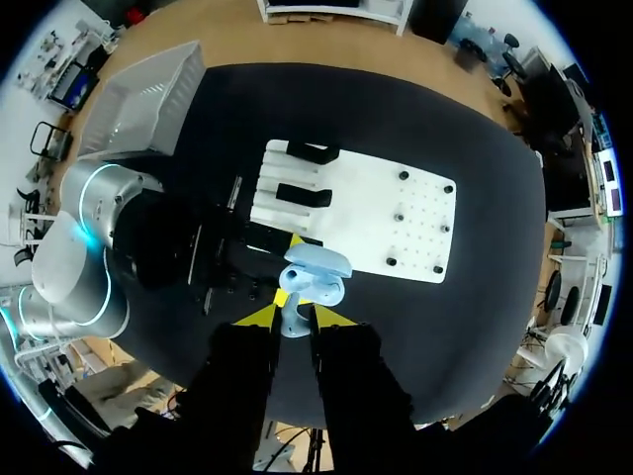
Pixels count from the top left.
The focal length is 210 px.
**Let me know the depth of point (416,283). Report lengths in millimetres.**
268 millimetres.

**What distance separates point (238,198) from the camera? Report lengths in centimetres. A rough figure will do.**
29 centimetres.

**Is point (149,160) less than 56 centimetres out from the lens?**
Yes.

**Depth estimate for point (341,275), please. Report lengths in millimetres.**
150 millimetres.

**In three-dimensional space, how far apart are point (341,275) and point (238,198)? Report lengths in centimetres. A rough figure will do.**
20 centimetres.

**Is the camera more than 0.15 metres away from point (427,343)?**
Yes.

